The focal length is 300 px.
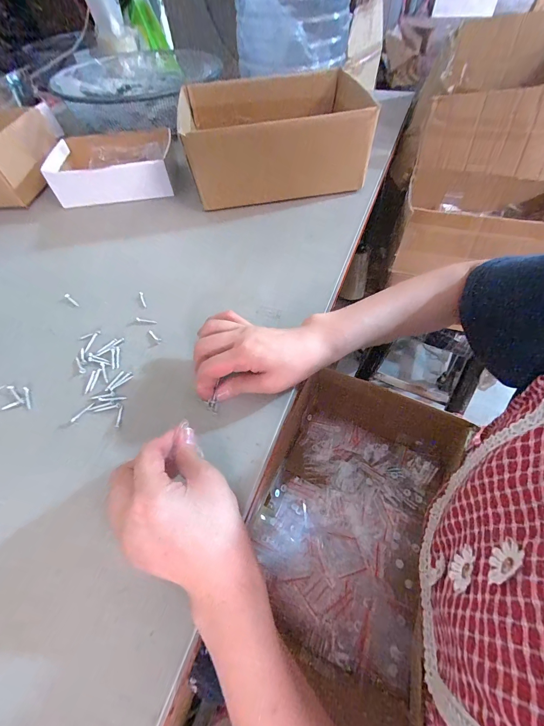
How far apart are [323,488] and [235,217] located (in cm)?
47.8

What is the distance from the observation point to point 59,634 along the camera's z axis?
0.235 metres

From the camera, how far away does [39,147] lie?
0.625m

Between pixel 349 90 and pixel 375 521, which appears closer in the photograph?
pixel 375 521

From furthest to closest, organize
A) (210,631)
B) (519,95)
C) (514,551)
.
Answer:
(519,95) > (210,631) > (514,551)

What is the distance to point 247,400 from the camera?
33.8 cm

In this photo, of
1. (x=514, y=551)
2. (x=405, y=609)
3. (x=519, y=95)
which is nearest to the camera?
(x=514, y=551)

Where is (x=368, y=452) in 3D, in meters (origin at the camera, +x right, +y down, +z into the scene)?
(0.156, 0.144, 0.488)

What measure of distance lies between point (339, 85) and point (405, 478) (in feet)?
2.447

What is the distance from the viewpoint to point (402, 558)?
0.401 meters

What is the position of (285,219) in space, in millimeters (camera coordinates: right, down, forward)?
(25, -256, 543)

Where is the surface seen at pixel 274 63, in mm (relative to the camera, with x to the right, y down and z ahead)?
(6, -602, 611)

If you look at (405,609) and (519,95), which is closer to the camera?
(405,609)

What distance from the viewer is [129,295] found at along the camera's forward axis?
1.472 ft

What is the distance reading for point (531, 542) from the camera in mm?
177

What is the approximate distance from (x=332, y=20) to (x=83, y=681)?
0.993 metres

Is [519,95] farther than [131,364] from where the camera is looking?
Yes

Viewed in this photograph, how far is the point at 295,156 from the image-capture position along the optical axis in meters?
0.534

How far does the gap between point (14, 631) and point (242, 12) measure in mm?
960

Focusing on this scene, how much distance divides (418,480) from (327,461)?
136 millimetres

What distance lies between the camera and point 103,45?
3.109 ft

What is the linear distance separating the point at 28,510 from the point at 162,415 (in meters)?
0.145

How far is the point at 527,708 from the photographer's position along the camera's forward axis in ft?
0.461
